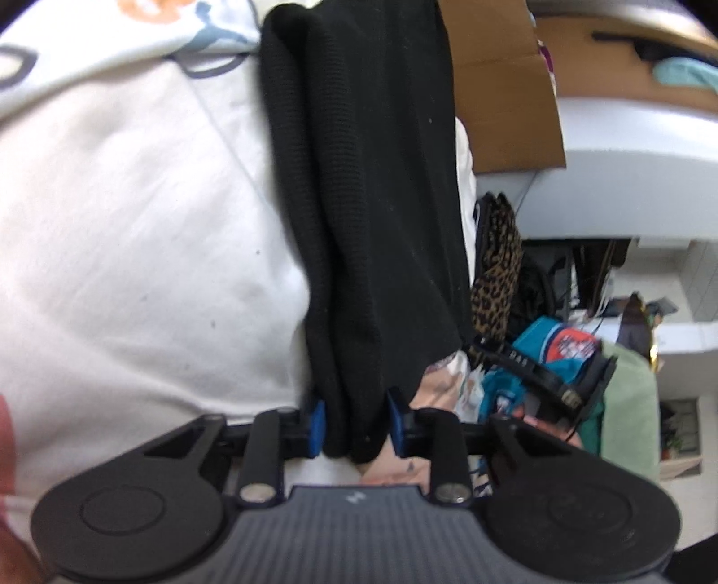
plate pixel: Not found
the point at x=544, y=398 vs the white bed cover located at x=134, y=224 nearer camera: The white bed cover located at x=134, y=224
